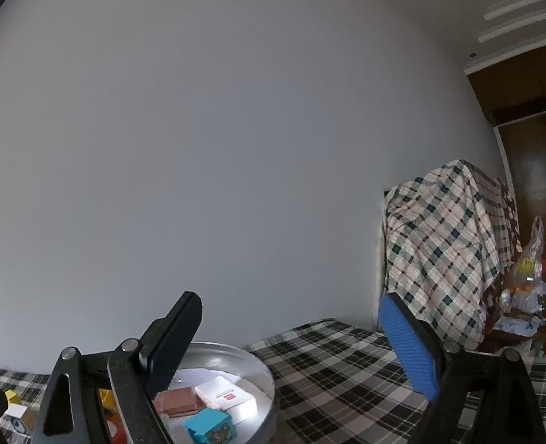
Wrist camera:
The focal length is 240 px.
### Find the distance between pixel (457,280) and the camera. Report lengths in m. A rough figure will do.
Approximately 0.49 m.

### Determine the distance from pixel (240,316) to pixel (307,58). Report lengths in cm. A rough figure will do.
roughly 66 cm

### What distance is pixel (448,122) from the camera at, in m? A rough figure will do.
Estimated at 1.01 m.

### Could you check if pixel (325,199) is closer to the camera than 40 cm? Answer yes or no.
No.

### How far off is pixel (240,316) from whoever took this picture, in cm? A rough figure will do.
43 cm.

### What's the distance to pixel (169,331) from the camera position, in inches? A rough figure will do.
Close to 3 in.

